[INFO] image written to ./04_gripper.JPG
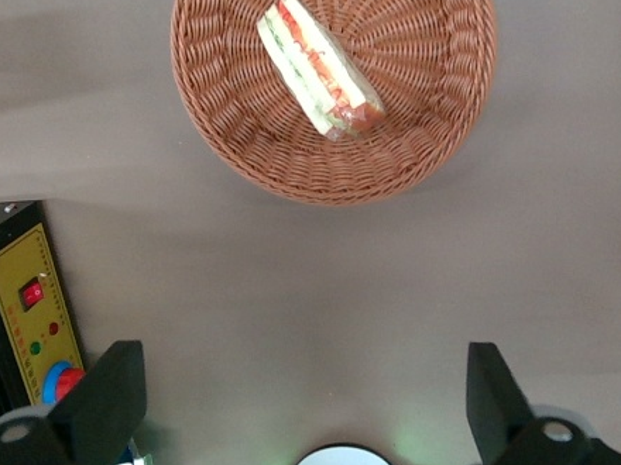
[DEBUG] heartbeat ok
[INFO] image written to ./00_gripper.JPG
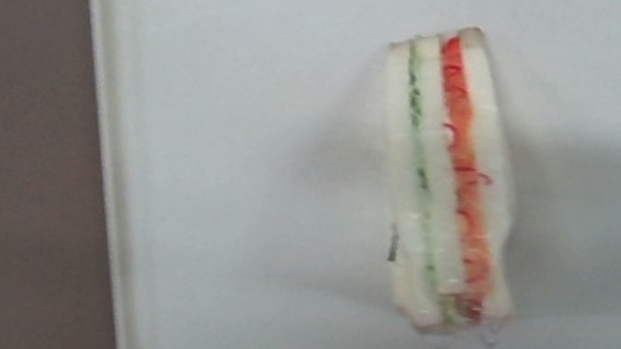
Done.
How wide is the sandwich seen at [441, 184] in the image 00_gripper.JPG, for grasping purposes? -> It measures about 0.053 meters.
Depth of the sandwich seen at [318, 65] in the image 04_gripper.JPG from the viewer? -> Approximately 0.458 meters.
